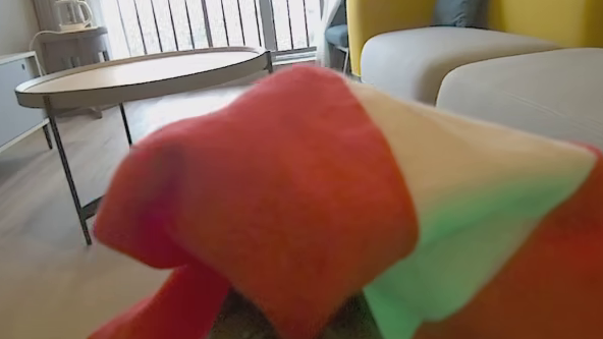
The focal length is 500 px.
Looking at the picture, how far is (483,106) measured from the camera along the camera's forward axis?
1296 mm

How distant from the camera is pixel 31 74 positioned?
235.0 cm

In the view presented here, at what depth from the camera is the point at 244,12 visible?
11.615 ft

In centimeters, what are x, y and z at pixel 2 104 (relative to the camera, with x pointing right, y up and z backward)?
(-125.5, 27.4, -207.0)

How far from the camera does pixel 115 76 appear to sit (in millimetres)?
1450

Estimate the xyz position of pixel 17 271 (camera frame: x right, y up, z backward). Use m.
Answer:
(-0.787, -0.284, -1.384)

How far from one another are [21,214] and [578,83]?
1773 millimetres

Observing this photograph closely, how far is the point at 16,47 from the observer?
288.2 cm

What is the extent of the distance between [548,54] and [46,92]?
138.5 cm

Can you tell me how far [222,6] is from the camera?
350.8 centimetres

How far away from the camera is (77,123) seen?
302.6cm

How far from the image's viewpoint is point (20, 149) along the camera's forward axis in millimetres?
2640

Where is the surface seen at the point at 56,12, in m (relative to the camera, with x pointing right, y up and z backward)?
(-1.503, 0.966, -3.021)

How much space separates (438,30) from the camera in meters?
2.317
